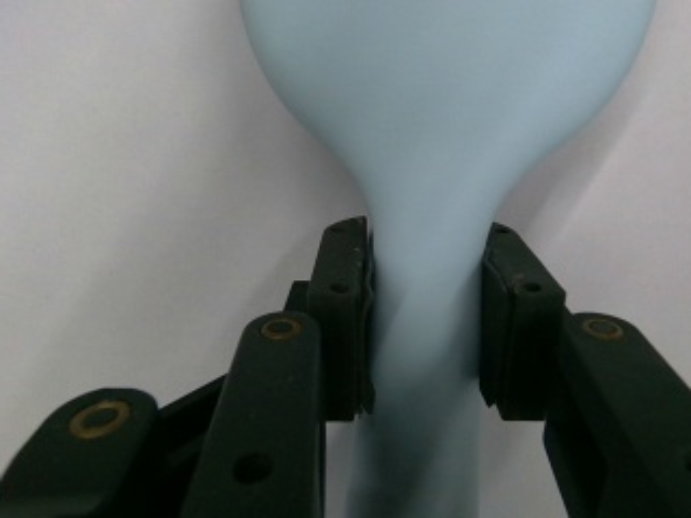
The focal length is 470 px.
How much is the distance from the spot at pixel [670, 57] to the spot at pixel [44, 344], in inches?
About 6.5 inches
How much is the distance from the spot at pixel [512, 128] to the spot at pixel [191, 335], in inches?
About 3.4 inches
How much is the distance from the spot at pixel [614, 326] to the spot at pixel [443, 203], in inches?
About 1.3 inches
How much distance separates the camera from the spot at pixel [512, 128], in inches?
About 2.7 inches
Please report the distance between the lens and the spot at pixel [443, 203]. In inches, please.
About 2.9 inches
what is distance of the spot at pixel [614, 326] to the camera
In inches, please.
About 2.7 inches
The spot at pixel [491, 57] and the spot at pixel [44, 344]: which one is nearer to the camera?
The spot at pixel [491, 57]
Find the distance between the spot at pixel [191, 335] and the camera. In inches, please.
About 4.6 inches
